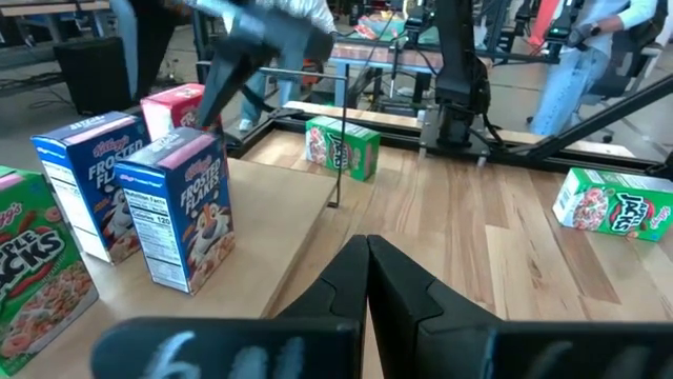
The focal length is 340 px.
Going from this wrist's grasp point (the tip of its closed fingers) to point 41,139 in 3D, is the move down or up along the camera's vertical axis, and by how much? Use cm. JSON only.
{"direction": "up", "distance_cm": 6.0}

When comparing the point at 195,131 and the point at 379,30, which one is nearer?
the point at 195,131

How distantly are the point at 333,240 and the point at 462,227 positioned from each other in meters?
0.176

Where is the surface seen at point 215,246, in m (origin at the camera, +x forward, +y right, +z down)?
(0.311, -0.113, 0.050)

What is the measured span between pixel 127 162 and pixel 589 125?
0.645 meters

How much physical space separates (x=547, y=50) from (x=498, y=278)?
164.1 cm

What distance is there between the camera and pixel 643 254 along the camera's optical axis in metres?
0.422

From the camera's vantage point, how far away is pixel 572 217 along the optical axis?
0.456 m

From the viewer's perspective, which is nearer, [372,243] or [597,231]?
[372,243]

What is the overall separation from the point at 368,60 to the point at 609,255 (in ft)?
4.677

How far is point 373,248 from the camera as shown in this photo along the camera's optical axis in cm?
9.3

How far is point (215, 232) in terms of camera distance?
1.005 ft

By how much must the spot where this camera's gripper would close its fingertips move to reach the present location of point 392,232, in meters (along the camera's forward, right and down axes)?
(0.334, 0.060, 0.032)

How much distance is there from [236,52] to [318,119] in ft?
1.186

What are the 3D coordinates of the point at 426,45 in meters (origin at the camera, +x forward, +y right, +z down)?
(1.600, 0.413, -0.691)

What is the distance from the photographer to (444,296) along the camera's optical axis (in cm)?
6.6

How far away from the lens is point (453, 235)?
17.48 inches

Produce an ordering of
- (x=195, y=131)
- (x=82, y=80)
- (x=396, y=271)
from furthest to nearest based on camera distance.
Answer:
(x=82, y=80), (x=195, y=131), (x=396, y=271)

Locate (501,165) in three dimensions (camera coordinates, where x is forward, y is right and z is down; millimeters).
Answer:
(613, 293, -48)

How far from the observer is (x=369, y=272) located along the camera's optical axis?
0.272 feet

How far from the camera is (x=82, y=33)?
344.8 cm

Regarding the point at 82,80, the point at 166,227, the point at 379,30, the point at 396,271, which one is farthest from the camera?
the point at 82,80

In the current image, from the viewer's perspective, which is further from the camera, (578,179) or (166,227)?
(578,179)

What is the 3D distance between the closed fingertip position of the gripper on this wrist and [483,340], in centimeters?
7.1

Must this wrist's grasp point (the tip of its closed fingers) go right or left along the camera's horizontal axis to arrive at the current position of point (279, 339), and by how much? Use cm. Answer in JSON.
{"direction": "left", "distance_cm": 1.6}

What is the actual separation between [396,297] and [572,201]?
0.481 m

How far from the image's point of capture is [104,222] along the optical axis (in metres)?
0.292
